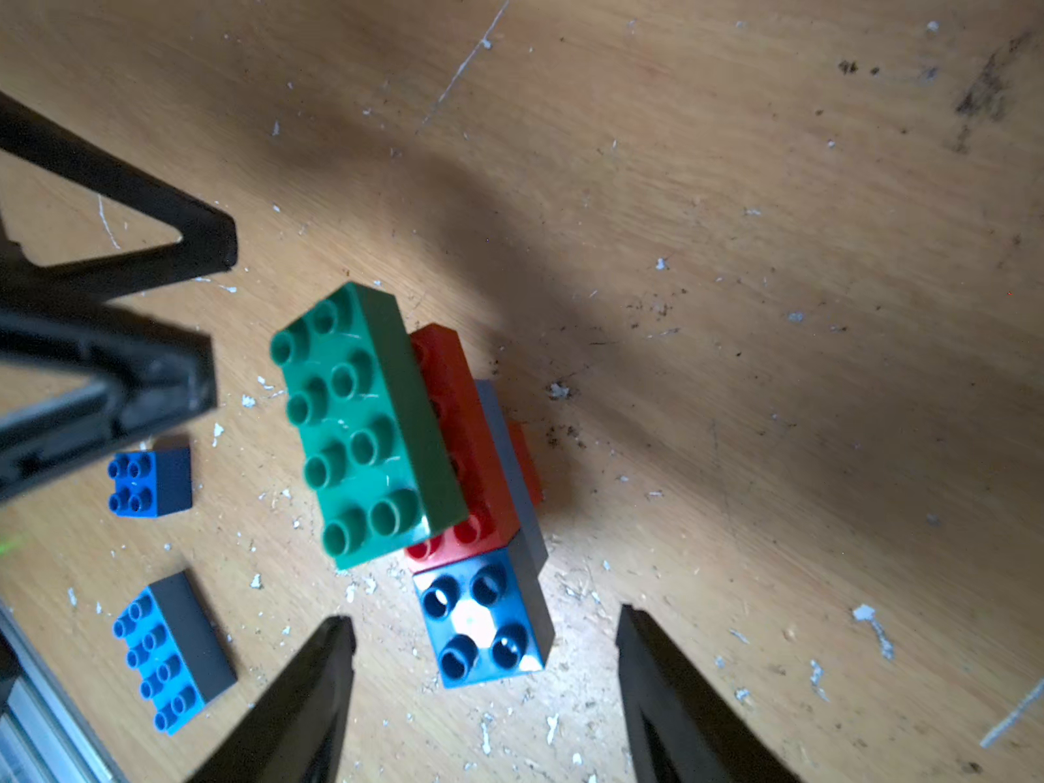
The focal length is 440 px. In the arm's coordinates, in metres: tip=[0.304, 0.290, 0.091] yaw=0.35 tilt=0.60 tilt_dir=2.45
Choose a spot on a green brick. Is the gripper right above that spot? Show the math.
Green brick: pixel (377, 468)
Spot straight below the gripper: (502, 599)
Offset right in the picture ≈ -0.027 m
Offset up in the picture ≈ 0.033 m
Picture right, in the arm's axes = (cos(yaw), sin(yaw)) = (cos(0.35), sin(0.35)) = (0.939, 0.343)
Picture up, in the arm's axes = (-sin(yaw), cos(yaw)) = (-0.343, 0.939)
Move = offset right × picture right + offset up × picture up = -0.027 × (0.939, 0.343) + 0.033 × (-0.343, 0.939) = (-0.037, 0.022) m
Target = tip + move = (0.304, 0.290) + (-0.037, 0.022) = (0.267, 0.312) m
Length of the move = √((-0.037)² + 0.022²) = 0.043 m
Lined up (within 0.02 m)? 0.043 ≥ 0.02, so no
